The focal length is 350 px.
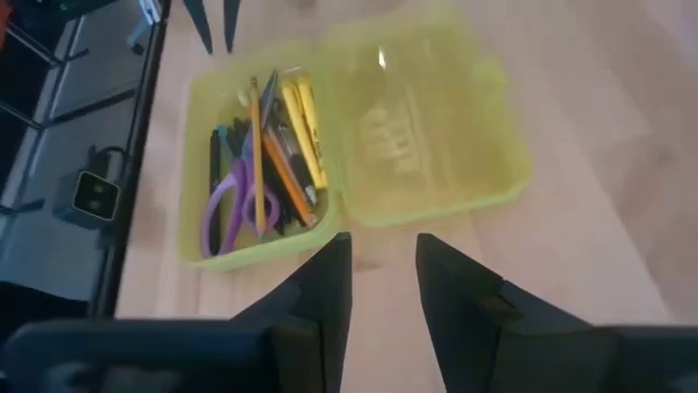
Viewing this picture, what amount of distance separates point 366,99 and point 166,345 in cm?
32.8

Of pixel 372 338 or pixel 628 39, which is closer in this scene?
pixel 372 338

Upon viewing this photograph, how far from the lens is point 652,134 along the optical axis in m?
0.251

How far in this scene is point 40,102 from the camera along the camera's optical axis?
2.050 metres

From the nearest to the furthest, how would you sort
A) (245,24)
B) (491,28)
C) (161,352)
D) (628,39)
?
(161,352)
(628,39)
(491,28)
(245,24)

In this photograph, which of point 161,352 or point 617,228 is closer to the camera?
point 161,352

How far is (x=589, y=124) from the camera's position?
0.268 m

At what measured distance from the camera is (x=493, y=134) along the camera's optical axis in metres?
0.287

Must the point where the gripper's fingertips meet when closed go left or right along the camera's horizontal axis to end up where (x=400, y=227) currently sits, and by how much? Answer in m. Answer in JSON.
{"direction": "right", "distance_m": 0.030}

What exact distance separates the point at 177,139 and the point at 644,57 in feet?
1.475

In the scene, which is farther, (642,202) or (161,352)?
(642,202)

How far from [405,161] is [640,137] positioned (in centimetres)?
17.0

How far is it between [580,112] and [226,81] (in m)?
0.338

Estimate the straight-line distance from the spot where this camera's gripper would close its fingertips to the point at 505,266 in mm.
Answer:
168

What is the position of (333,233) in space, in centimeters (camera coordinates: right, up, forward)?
(-1.2, -3.0, 27.9)

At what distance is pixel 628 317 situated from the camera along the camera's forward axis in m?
0.210

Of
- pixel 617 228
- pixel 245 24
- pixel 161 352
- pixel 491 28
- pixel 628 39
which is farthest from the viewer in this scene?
pixel 245 24

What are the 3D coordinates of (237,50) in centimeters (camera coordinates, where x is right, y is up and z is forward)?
(-13.8, 18.0, 44.0)

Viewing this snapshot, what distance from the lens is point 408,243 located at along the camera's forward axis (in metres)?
0.270

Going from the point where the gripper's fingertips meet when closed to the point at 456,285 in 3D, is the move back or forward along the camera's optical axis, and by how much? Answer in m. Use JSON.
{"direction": "back", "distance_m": 0.035}

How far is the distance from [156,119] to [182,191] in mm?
172

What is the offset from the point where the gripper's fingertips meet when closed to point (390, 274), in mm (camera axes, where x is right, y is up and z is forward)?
(21, -41, 155)

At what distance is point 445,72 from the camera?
328 mm

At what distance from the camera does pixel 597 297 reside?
0.718 feet

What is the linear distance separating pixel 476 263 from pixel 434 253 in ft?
0.034

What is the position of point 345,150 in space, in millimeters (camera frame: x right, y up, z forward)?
(-3, 41, 322)

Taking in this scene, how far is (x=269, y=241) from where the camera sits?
301 mm
